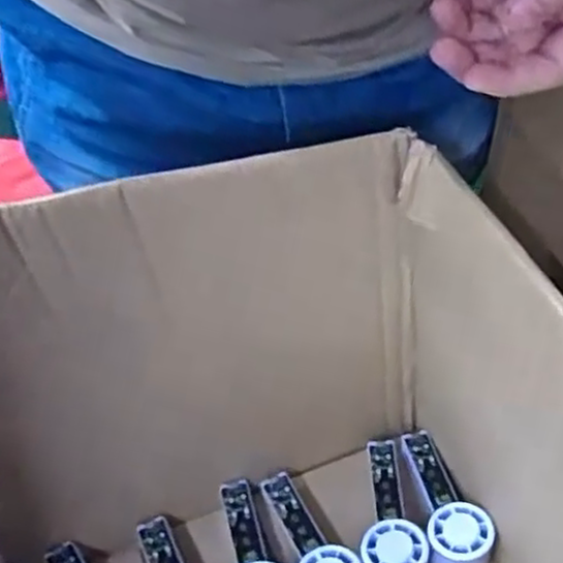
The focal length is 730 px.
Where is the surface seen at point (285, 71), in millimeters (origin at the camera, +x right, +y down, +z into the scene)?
(9, -140, 551)

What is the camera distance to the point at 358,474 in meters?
0.73

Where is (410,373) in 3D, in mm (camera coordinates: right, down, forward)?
(121, 84, 664)

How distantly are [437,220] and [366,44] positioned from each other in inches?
4.76

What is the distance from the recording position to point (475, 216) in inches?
17.58

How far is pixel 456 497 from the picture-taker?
63.1cm

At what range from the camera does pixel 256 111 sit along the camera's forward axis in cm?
57.4

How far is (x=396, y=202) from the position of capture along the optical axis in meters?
0.52

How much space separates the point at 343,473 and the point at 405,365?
15.3 centimetres

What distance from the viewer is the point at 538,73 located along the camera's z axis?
334 mm

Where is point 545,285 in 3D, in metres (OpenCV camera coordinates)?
(0.146, 0.001, 0.391)

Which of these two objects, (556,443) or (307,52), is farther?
(307,52)

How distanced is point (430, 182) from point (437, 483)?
0.992 feet

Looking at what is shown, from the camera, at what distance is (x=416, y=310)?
0.59m

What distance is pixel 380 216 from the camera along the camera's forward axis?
21.03 inches

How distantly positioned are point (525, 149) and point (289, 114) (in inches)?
7.81

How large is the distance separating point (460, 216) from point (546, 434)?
15.5cm

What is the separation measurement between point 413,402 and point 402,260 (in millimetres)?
191

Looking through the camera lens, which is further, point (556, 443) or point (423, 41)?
point (423, 41)

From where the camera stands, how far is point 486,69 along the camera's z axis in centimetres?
33.8
